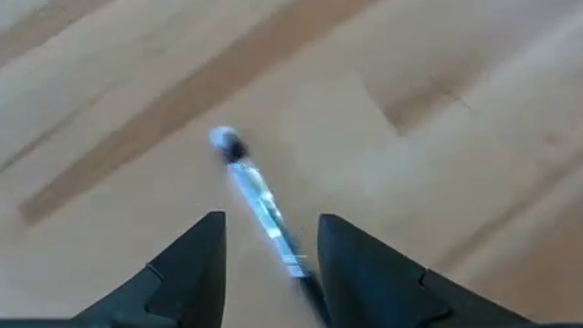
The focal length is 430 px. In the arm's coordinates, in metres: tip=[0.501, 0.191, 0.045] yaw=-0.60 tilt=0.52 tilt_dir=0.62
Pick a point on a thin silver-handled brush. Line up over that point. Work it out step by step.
Thin silver-handled brush: pixel (228, 143)
Going straight down, the gripper lands at: (270, 236)
Gap right in the picture ≈ -0.013 m
Gap up in the picture ≈ 0.025 m
Picture right, in the arm's axes = (cos(yaw), sin(yaw)) = (cos(-0.60), sin(-0.60)) = (0.825, -0.565)
Picture up, in the arm's axes = (-sin(yaw), cos(yaw)) = (0.565, 0.825)
Move = gap right · picture right + gap up · picture up = -0.013 · (0.825, -0.565) + 0.025 · (0.565, 0.825) = (0.003, 0.028) m
Target = tip + move = (0.501, 0.191) + (0.003, 0.028) = (0.504, 0.219) m
Length of the move = √(0.003² + 0.028²) = 0.028 m
Lined up already (within 0.02 m)? 0.028 ≥ 0.02, so no
